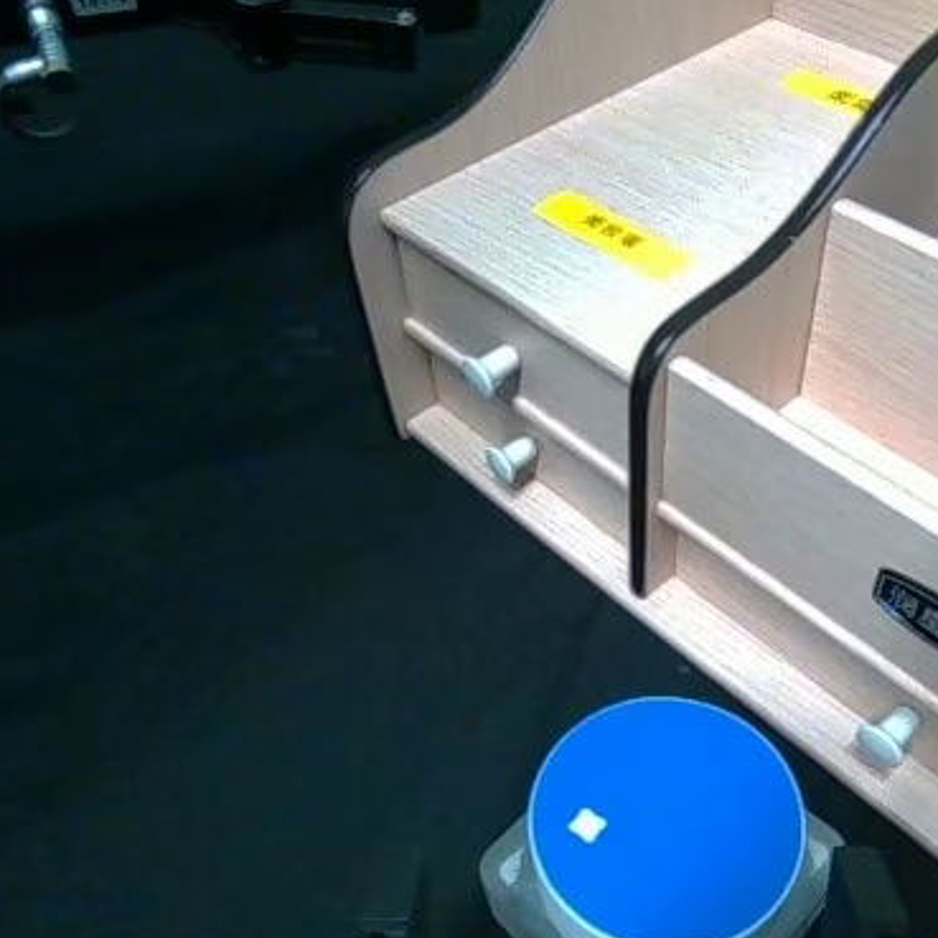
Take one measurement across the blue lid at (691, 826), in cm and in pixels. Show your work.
Physical size ≈ 5.3 cm
Edge pixels: (527, 826), (804, 826)
Size in the image = 804 - 527 = 277 px
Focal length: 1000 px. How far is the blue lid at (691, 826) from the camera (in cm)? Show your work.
Distance from the camera = focal length × physical size / size in the image = 1000 × 5.3 / 277 = 19.1 cm
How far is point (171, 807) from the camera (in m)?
0.261
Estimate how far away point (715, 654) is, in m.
0.276
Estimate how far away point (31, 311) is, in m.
0.399
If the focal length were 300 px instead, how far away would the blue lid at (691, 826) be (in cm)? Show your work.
Distance from the camera = focal length × physical size / size in the image = 300 × 5.3 / 277 = 5.7 cm
